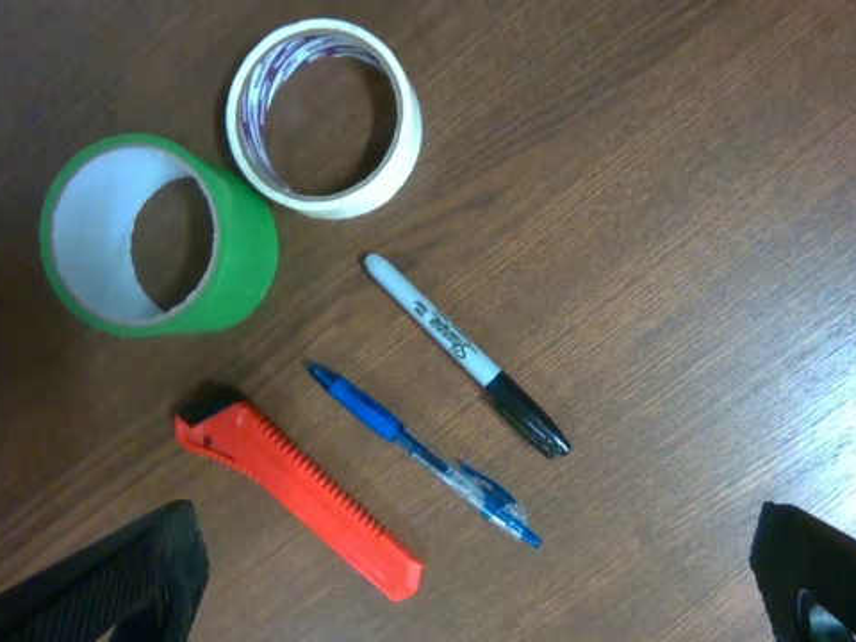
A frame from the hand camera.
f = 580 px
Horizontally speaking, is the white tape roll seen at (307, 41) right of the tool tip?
no
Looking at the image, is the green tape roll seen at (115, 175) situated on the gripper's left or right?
left
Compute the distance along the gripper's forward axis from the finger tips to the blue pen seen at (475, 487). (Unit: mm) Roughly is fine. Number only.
155
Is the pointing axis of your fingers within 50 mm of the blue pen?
no
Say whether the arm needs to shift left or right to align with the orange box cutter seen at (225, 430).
left
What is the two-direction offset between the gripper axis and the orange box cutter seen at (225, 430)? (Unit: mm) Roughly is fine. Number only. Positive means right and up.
(-129, -98)
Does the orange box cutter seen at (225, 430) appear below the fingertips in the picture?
no
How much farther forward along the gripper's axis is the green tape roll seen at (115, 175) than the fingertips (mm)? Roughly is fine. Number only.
201
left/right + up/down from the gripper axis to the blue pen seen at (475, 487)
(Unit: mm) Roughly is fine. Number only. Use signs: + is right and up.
(-5, -124)
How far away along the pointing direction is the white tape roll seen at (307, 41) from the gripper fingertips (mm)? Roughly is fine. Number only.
236
